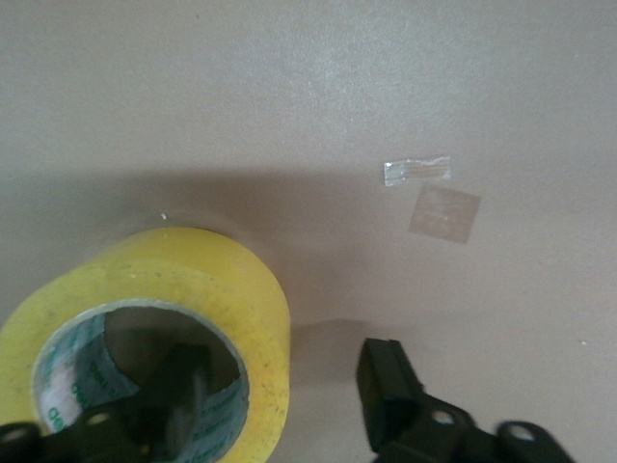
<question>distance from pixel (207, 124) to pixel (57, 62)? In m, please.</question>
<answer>Around 0.066 meters</answer>
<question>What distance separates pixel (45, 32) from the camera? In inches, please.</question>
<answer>Around 6.0 inches</answer>
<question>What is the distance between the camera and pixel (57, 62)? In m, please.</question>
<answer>Around 0.155 meters</answer>
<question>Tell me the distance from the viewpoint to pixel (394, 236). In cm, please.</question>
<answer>Around 17.9 centimeters</answer>
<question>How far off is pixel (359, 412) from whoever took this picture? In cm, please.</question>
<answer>Around 20.2 centimeters</answer>
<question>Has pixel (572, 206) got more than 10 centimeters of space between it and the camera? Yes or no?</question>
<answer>Yes</answer>
